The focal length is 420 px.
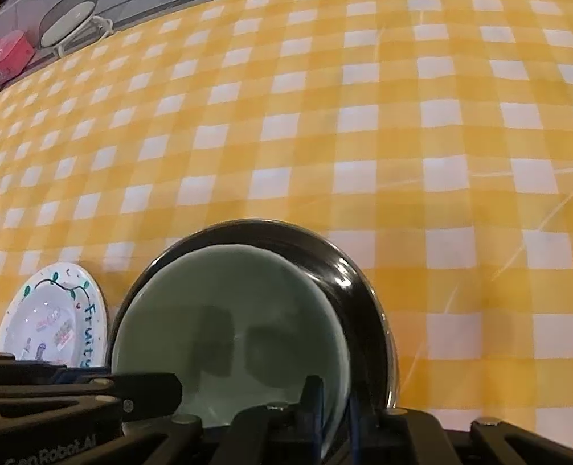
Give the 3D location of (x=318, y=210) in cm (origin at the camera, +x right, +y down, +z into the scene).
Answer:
(2.1, -1.5, 28.7)

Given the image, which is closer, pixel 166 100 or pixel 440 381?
pixel 440 381

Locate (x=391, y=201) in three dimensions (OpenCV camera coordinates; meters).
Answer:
(0.068, -0.021, 0.275)

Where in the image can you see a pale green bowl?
[230,315]

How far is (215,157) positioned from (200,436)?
28.0 cm

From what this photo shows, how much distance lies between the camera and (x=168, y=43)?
0.466m

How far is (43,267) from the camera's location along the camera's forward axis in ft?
1.152

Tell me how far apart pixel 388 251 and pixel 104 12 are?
192.4cm

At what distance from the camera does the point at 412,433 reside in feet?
0.253

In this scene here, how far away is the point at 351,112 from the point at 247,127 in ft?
0.281

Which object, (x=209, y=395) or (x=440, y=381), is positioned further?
(x=440, y=381)

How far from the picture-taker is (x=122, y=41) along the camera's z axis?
51.9cm

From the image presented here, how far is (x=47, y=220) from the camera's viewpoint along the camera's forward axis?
0.381m

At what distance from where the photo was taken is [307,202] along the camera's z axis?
0.293 metres

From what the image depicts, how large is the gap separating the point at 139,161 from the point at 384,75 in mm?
224

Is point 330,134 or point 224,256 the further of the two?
point 330,134

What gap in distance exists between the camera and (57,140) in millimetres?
446

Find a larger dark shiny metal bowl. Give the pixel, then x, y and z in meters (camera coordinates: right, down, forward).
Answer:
[344, 269], at (0.020, 0.013, 0.147)

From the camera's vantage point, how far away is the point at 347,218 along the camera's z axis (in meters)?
0.277
